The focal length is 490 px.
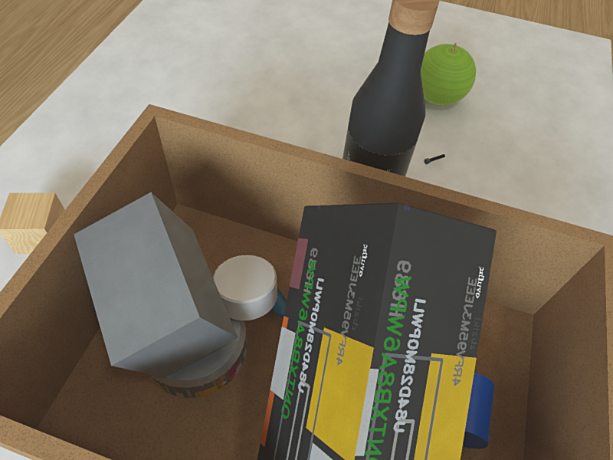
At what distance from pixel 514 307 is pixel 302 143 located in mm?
281

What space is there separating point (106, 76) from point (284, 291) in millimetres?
371

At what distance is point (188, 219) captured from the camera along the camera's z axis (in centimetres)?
48.7

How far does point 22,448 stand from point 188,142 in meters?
0.250

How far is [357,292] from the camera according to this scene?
243 mm

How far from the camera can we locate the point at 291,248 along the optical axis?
1.555ft

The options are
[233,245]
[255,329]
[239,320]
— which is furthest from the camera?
[233,245]

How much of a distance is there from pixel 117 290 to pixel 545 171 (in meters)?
0.472

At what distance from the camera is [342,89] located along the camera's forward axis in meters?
0.617

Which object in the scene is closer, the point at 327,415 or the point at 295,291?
the point at 327,415

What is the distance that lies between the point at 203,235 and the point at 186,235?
0.352 feet

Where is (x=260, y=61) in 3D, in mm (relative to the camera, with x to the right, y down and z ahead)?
(-60, -219, 639)

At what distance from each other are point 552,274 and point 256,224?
0.867 ft

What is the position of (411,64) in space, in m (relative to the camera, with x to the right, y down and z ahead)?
(0.074, -0.116, 0.344)

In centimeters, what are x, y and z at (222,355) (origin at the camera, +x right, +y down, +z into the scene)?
(-6.4, 9.6, 37.4)

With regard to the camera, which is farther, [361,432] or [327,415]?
[327,415]

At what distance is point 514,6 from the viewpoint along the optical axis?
1882 millimetres

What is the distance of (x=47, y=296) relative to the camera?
33.4 centimetres

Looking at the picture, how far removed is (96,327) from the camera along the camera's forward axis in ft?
1.350

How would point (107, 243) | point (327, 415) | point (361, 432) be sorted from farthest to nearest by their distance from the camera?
point (107, 243), point (327, 415), point (361, 432)

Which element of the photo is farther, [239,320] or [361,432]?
[239,320]

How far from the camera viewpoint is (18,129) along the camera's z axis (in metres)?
0.546

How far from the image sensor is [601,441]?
0.924 ft
